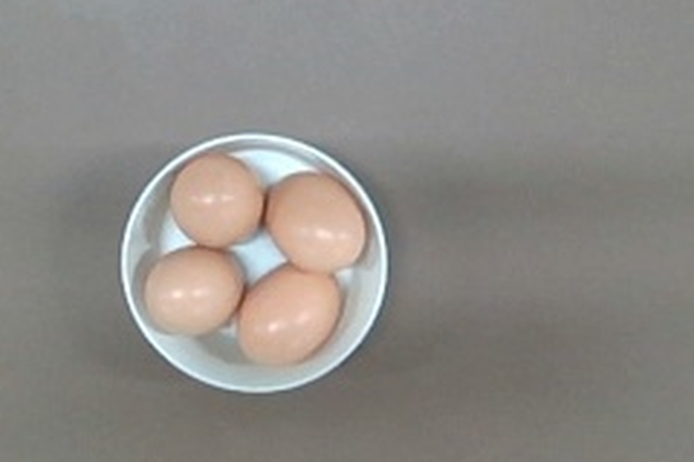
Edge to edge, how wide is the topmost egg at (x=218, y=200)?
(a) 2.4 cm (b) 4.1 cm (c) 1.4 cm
(b) 4.1 cm
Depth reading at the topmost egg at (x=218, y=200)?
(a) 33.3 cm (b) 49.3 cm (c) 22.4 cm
(b) 49.3 cm
